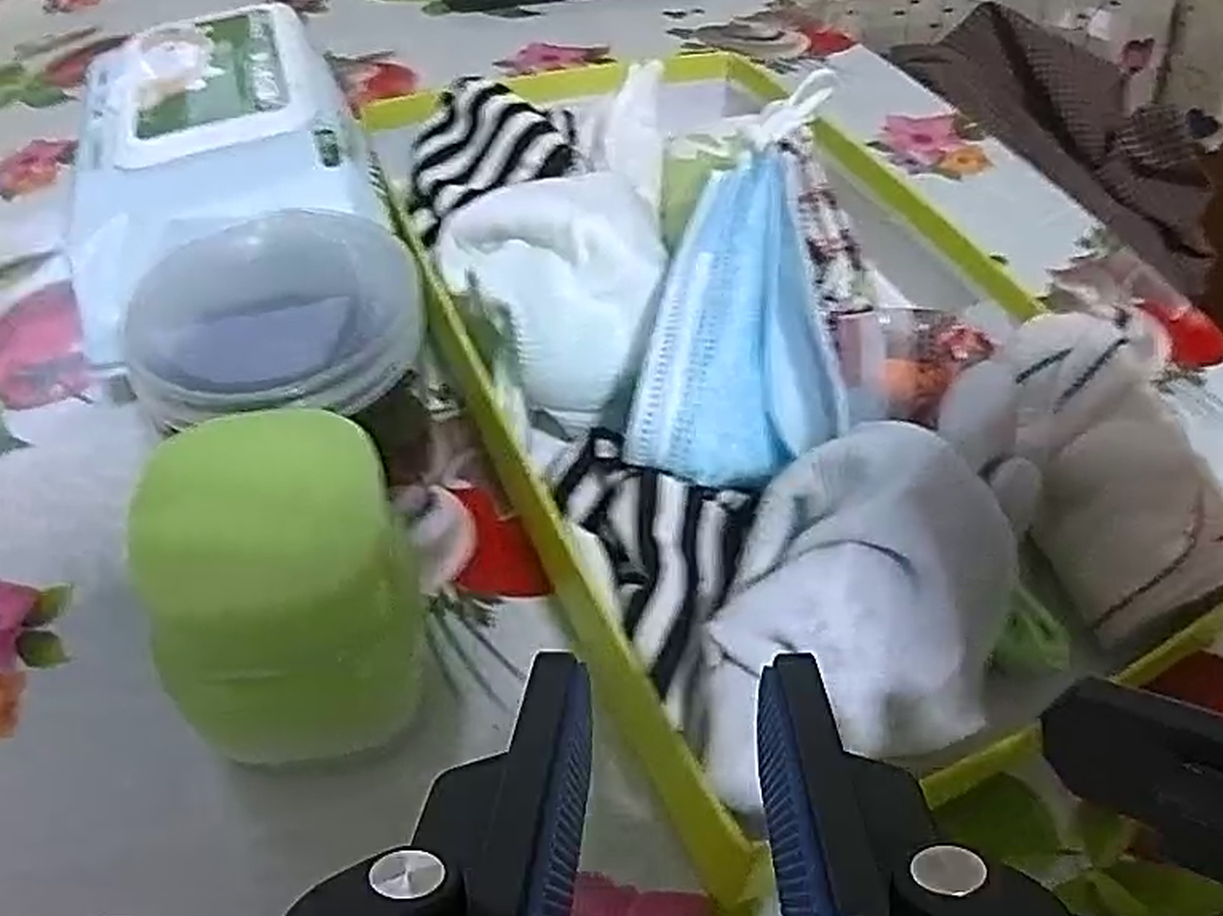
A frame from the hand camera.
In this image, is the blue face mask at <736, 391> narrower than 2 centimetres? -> No.
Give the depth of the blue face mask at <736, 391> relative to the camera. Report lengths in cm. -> Approximately 21.7 centimetres.
